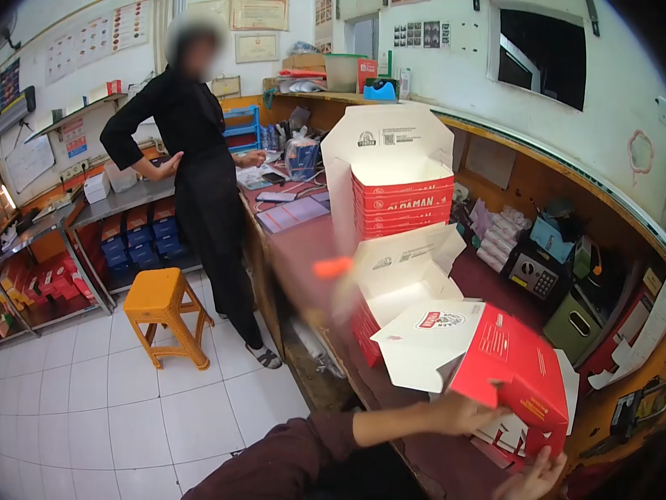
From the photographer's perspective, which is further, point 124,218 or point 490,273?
point 124,218

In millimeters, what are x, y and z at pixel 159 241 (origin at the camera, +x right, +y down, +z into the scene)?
(-1237, -80, 1533)

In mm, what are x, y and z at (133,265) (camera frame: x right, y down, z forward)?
(-1539, 100, 1538)

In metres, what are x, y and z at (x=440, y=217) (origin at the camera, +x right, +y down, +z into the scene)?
(0.210, -0.064, 0.467)

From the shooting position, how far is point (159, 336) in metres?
1.28

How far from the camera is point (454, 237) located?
1.448 ft

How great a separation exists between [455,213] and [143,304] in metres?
1.38

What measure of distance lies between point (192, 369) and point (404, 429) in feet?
4.49

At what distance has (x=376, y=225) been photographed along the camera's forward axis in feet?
1.53

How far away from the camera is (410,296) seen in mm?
483

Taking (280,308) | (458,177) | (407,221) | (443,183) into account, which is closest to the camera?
(443,183)

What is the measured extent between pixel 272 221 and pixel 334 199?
0.41 metres

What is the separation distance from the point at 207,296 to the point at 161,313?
754 mm

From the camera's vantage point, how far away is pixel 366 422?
28.3 cm

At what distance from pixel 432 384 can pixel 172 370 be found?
1488 millimetres

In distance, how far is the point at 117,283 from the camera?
148.8cm

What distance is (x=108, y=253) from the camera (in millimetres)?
1359

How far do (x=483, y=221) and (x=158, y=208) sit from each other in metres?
2.01

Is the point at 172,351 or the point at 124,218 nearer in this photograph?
the point at 172,351

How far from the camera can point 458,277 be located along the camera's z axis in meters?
0.72

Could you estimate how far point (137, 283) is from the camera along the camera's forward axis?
3.227 ft

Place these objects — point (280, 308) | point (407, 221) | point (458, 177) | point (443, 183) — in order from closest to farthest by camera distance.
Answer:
point (443, 183) < point (407, 221) < point (458, 177) < point (280, 308)

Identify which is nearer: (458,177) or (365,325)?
(365,325)
